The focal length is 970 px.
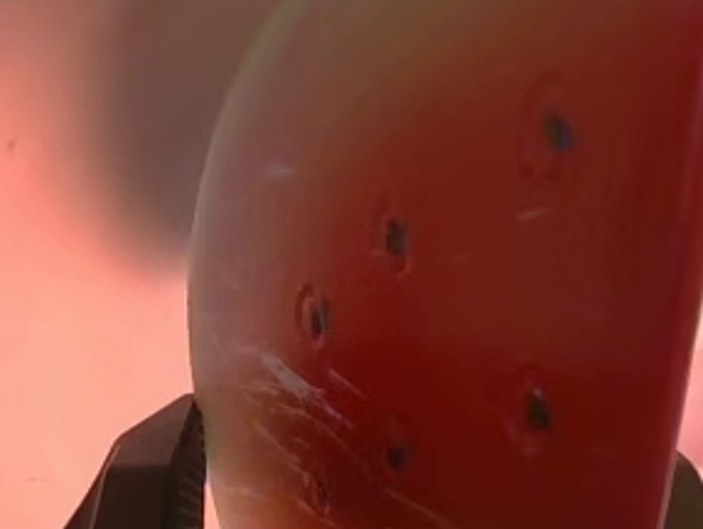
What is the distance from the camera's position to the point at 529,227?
7.7cm

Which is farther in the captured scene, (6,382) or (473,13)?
(6,382)

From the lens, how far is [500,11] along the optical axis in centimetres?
7.5

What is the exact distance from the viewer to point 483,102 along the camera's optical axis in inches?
3.07

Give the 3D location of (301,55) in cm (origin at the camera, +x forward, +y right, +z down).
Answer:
(9.3, -0.5, -1.9)

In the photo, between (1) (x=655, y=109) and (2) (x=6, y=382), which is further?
(2) (x=6, y=382)

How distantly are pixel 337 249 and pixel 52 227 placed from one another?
0.052 m

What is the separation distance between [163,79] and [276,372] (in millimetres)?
43

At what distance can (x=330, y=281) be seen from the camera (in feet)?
0.313

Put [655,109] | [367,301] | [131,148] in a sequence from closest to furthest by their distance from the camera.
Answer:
1. [655,109]
2. [367,301]
3. [131,148]

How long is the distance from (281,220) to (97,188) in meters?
0.040

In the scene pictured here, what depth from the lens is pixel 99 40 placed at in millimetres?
117

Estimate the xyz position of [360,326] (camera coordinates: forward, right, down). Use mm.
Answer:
(93, 1, 6)

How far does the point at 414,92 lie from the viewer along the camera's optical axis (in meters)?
0.083

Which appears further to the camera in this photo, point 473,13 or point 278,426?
point 278,426

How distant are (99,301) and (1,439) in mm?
28

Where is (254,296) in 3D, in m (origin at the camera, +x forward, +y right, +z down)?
(0.106, -0.011, 0.004)

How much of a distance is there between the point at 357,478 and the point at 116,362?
61mm

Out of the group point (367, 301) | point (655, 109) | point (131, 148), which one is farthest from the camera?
point (131, 148)

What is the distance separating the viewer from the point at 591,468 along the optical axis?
7.8 cm

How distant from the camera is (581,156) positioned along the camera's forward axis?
0.073m

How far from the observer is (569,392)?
0.077 m
